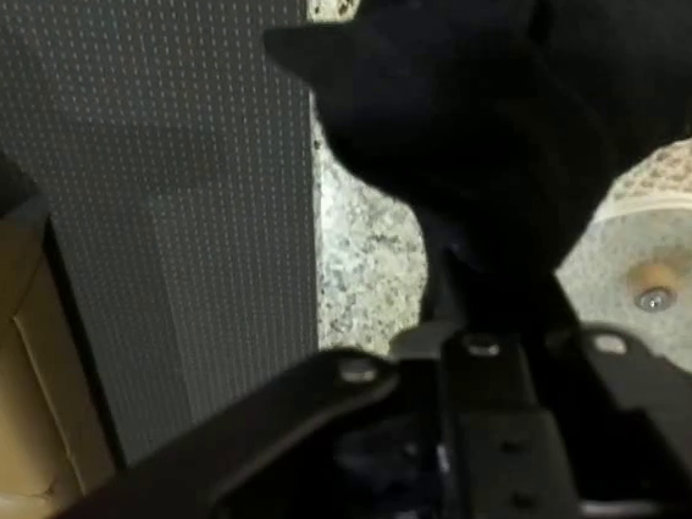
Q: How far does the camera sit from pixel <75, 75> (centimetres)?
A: 192.0 centimetres
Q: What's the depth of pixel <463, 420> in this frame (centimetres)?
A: 10.5 centimetres
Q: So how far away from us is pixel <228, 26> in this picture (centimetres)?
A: 180.2 centimetres
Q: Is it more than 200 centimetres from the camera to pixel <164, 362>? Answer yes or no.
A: yes
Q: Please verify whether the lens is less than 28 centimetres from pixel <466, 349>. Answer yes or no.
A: yes
